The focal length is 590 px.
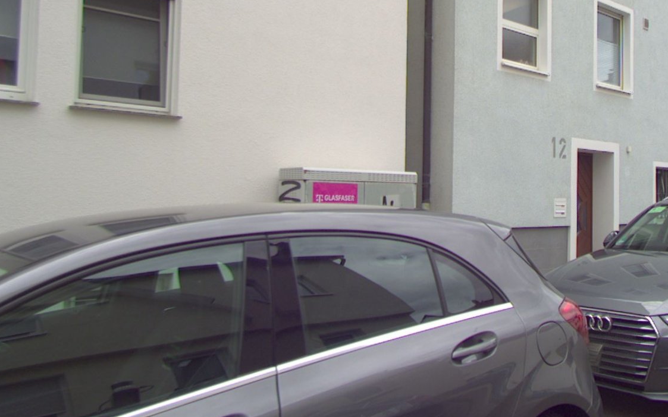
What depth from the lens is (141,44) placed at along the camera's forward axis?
555cm

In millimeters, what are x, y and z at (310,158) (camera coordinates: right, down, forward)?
(-234, -514, 6268)

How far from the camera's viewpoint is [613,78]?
380 inches

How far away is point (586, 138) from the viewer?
353 inches

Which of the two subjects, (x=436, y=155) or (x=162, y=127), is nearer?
(x=162, y=127)

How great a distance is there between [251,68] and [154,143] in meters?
1.18

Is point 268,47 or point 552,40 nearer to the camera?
point 268,47

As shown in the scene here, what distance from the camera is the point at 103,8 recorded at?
536 cm

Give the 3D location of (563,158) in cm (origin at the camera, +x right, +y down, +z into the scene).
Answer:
(350, -72, 863)

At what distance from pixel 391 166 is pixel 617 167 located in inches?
190

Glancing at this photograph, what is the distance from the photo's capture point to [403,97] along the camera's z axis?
6.96m

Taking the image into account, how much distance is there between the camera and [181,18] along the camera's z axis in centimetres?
555

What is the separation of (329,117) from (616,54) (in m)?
6.26

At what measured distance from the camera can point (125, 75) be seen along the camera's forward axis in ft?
17.9

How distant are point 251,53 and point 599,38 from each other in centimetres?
652

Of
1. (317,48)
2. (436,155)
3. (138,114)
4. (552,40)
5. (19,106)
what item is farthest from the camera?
(552,40)

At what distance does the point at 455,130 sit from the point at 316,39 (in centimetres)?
221

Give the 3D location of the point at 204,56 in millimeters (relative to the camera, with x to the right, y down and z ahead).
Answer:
(-1192, -1375, 5633)

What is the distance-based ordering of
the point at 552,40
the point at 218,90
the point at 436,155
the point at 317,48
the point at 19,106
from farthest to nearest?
the point at 552,40, the point at 436,155, the point at 317,48, the point at 218,90, the point at 19,106

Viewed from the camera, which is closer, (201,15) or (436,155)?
(201,15)

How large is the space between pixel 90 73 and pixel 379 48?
9.99ft

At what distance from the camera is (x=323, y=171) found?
5.71 meters

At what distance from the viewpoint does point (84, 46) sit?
17.4ft
